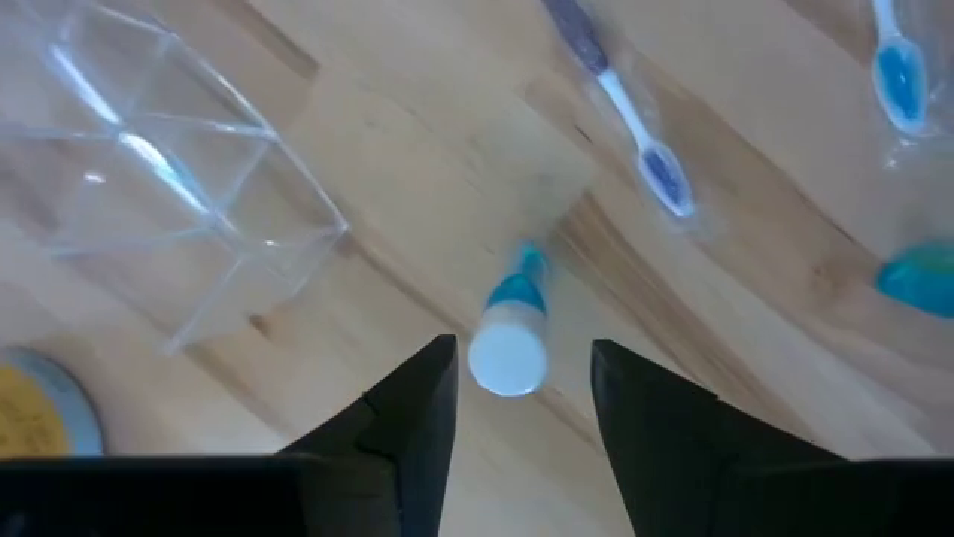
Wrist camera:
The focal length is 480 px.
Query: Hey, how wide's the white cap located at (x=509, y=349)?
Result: About 2.1cm
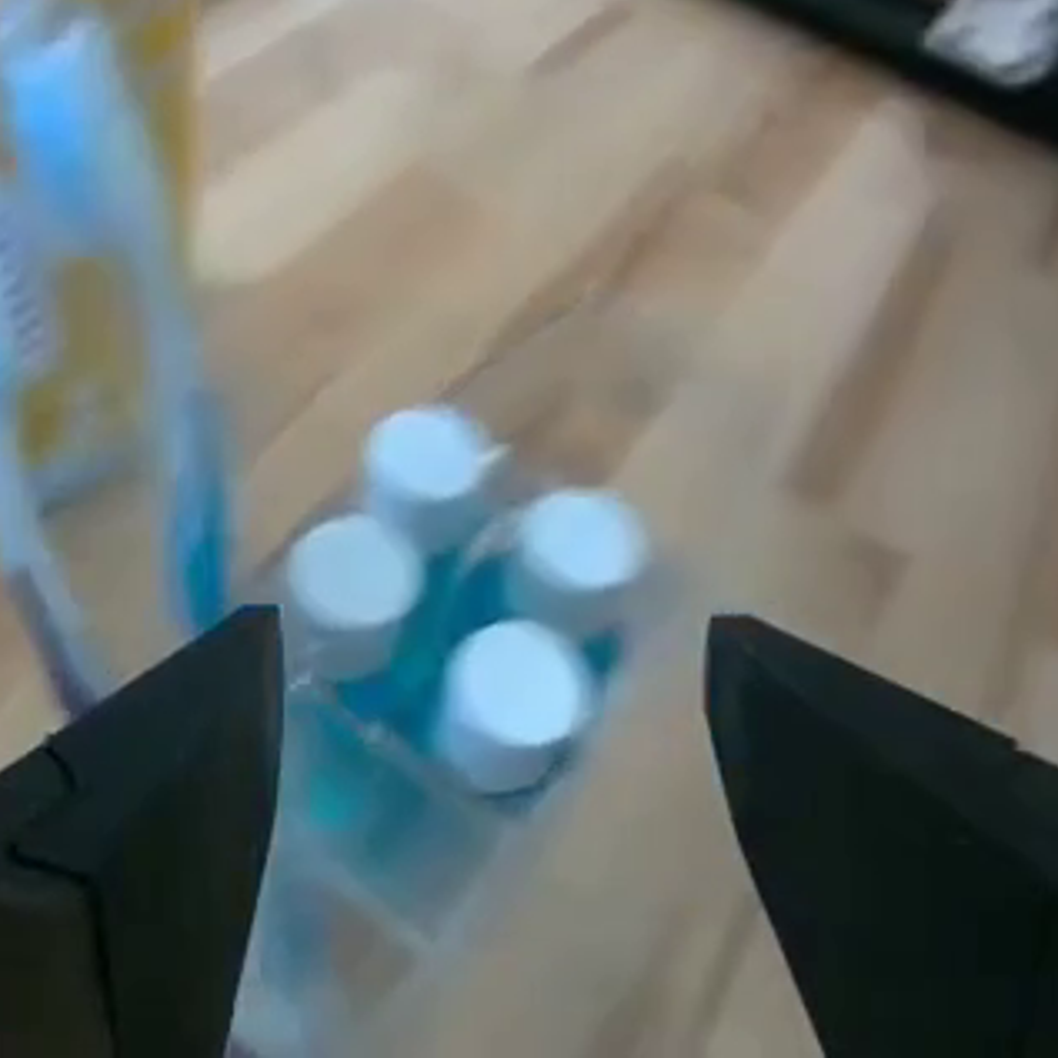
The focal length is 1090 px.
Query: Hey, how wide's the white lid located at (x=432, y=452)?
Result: About 2.2cm
